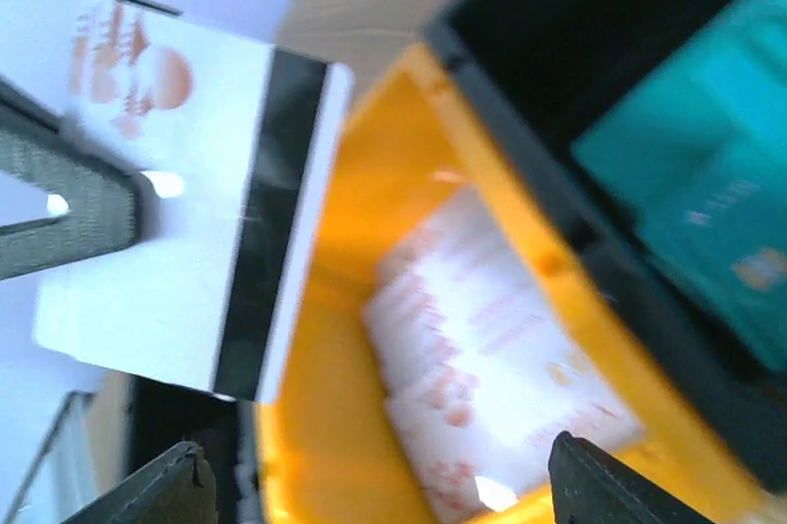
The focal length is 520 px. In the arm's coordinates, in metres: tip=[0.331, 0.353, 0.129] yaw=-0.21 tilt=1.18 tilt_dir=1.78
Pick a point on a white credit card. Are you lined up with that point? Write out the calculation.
White credit card: at (228, 120)
Where the gripper would land if lowered straight down: (556, 507)
Gap right in the picture ~ -0.007 m
Gap up in the picture ~ 0.067 m
Picture right, in the arm's axes = (cos(yaw), sin(yaw)) = (cos(-0.21), sin(-0.21)) = (0.978, -0.208)
Picture up, in the arm's axes = (-sin(yaw), cos(yaw)) = (0.208, 0.978)
Move = gap right * picture right + gap up * picture up = -0.007 * (0.978, -0.208) + 0.067 * (0.208, 0.978) = (0.007, 0.067) m
Goal = tip + move = (0.331, 0.353) + (0.007, 0.067) = (0.338, 0.420) m
Distance to move = sqrt(0.007**2 + 0.067**2) = 0.067 m
Lined up (within 0.02 m)? 0.067 >= 0.02, so no
